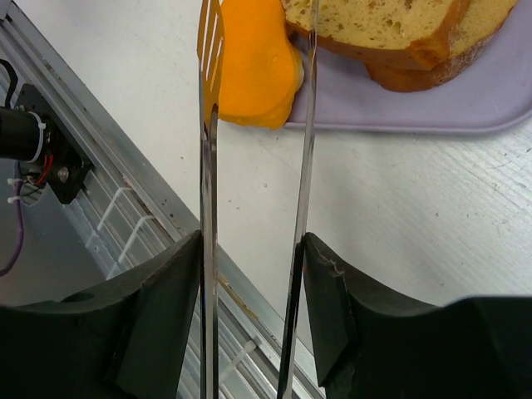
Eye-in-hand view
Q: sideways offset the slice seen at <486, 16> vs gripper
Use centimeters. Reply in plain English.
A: Close to 12 centimeters right.
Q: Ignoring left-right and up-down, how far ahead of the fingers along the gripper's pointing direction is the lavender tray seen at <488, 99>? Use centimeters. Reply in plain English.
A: The lavender tray is 9 centimeters ahead.
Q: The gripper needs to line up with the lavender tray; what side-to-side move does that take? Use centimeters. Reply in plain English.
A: Roughly 14 centimeters right.
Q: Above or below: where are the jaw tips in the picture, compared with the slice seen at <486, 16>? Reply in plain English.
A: In the picture, the jaw tips are below the slice seen at <486, 16>.
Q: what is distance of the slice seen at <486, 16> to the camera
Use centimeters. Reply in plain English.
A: Around 17 centimeters.
